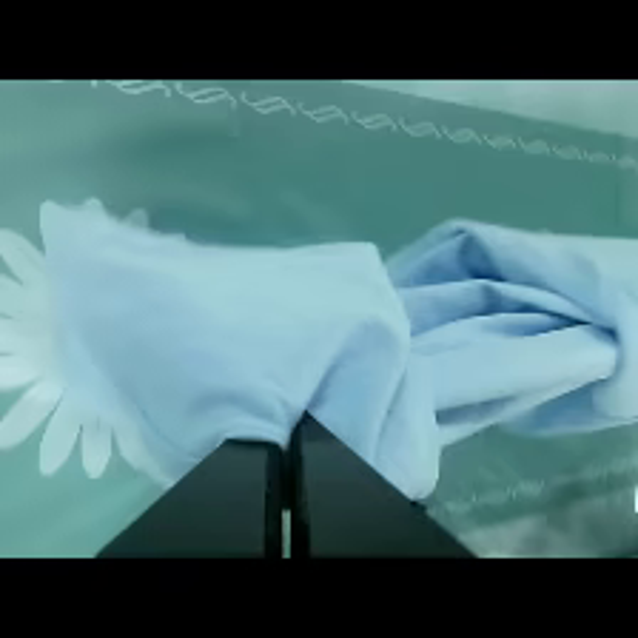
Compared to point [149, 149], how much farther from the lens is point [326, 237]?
5.3 centimetres behind.

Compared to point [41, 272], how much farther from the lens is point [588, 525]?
21.7 centimetres behind.

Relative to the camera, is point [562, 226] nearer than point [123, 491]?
no

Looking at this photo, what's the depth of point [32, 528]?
I'd estimate 28.9 centimetres.

